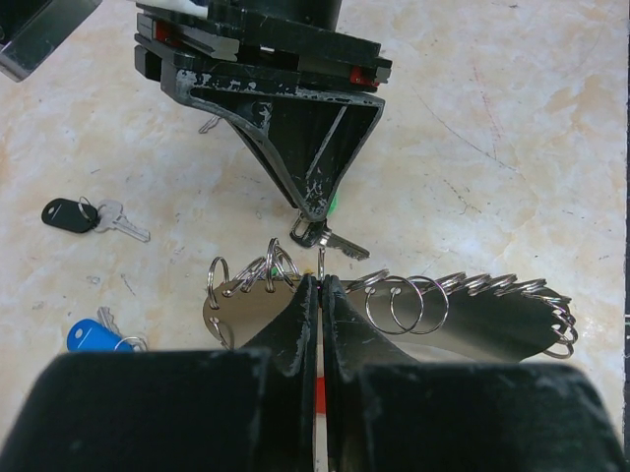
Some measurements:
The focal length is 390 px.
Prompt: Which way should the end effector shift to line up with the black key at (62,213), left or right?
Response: left

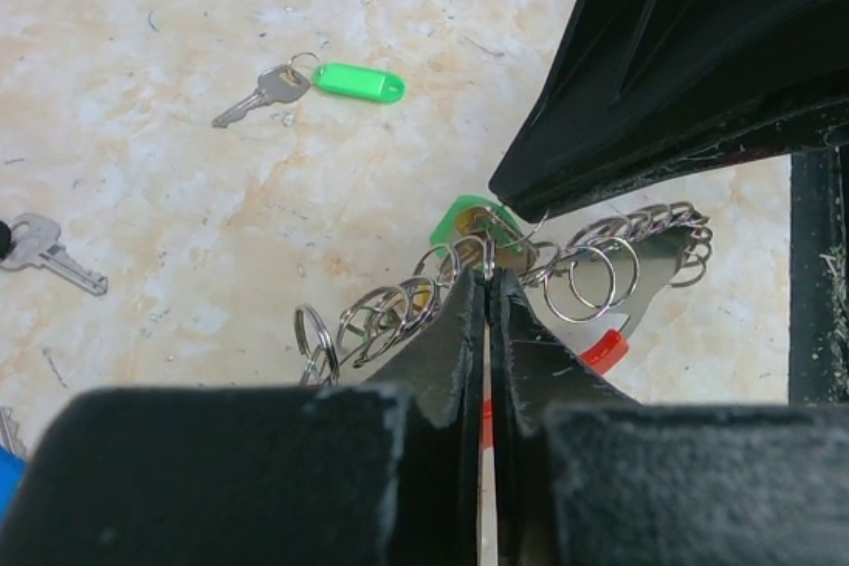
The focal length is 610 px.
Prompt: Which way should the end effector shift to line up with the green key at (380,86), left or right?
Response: left

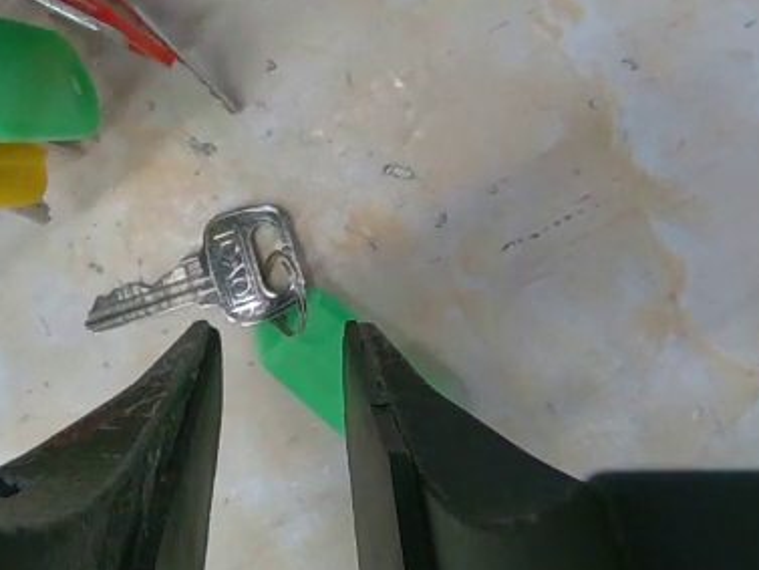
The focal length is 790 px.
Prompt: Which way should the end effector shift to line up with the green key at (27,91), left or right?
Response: left

